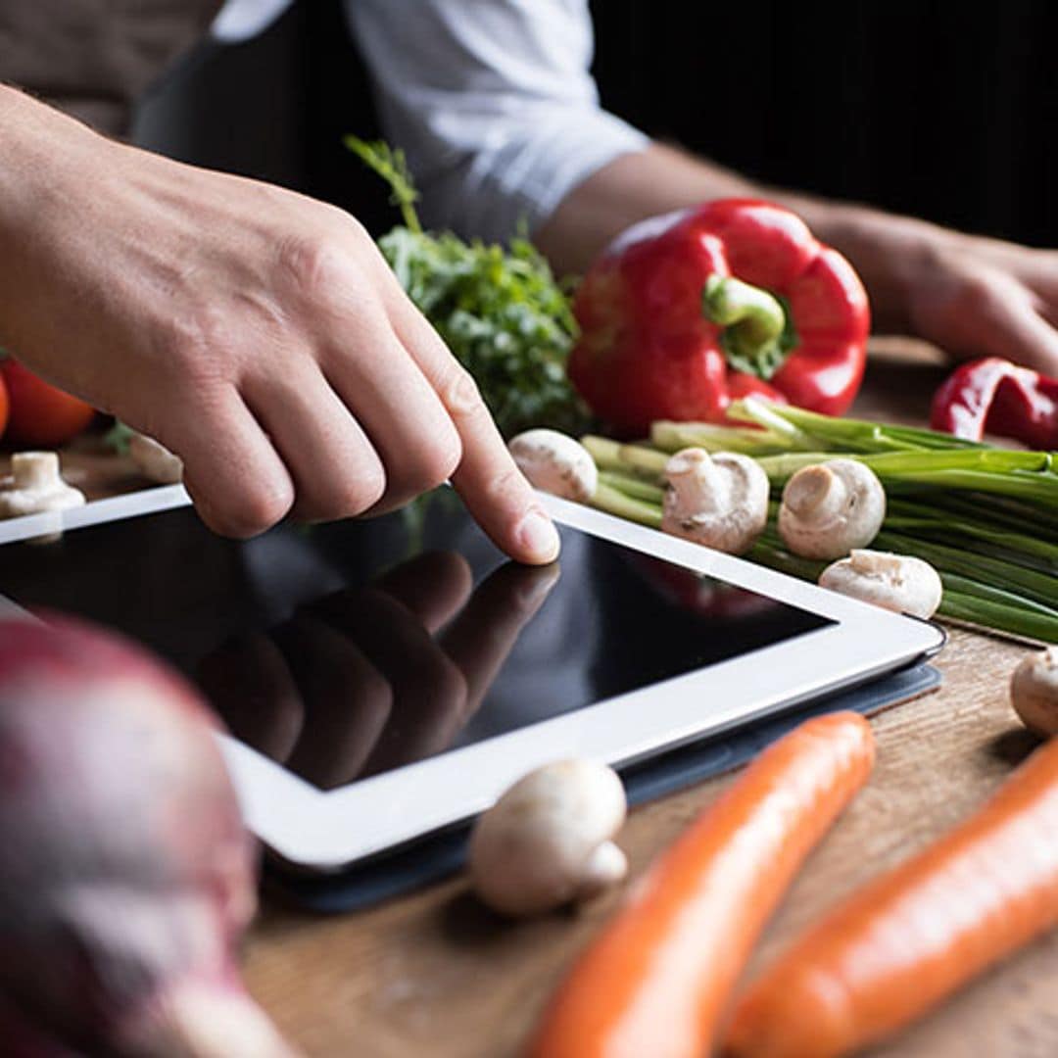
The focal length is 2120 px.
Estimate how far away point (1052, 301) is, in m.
0.87
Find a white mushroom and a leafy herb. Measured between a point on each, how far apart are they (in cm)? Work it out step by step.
White mushroom: at (550, 838), depth: about 44.8 cm
Leafy herb: at (487, 309), depth: about 82.2 cm
Difference across the image: about 15.2 cm
Depth difference = 82.2 - 44.8 = 37.4 cm
Distance = sqrt(difference across the image^2 + depth difference^2) = sqrt(15.2^2 + 37.4^2) = 40.4 cm
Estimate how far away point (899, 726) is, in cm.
53.0
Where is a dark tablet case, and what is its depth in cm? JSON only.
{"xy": [640, 791], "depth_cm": 49.2}
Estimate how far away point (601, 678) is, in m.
0.52
